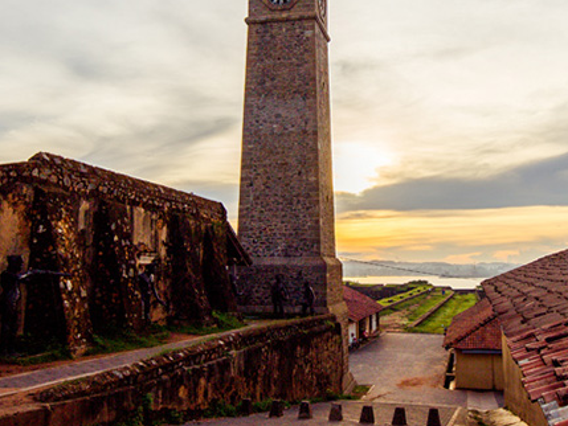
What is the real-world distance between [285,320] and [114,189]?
7.78 meters

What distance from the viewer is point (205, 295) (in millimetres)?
15787

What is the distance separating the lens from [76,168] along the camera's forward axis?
36.8 feet

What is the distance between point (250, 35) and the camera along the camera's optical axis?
954 inches

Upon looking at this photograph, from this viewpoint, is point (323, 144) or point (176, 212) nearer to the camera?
point (176, 212)

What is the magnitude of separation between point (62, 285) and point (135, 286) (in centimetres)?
278

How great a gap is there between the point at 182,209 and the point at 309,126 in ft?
29.4

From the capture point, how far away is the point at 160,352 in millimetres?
9724

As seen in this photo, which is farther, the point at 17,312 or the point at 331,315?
the point at 331,315

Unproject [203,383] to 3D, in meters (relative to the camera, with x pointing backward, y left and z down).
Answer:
(-10.39, 1.45, 3.05)

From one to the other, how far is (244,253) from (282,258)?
3014 mm

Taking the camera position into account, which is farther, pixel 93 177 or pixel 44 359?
pixel 93 177

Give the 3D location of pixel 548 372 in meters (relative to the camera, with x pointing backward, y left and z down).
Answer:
(-3.75, -1.74, 1.05)

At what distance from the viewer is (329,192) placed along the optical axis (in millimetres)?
24798

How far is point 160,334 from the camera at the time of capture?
13.3 m

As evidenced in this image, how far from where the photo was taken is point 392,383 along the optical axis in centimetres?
2403

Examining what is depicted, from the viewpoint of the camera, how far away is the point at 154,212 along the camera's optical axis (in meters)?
14.2

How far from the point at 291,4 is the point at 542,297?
18.8 meters

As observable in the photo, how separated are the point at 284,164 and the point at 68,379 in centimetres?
1640

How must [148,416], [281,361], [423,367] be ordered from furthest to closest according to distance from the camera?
[423,367] > [281,361] > [148,416]

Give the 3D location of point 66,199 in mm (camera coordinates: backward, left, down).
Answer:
(-10734, 3960, -249)

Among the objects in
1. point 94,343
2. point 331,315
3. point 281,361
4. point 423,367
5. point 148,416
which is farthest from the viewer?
point 423,367

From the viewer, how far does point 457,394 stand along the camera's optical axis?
71.7 feet
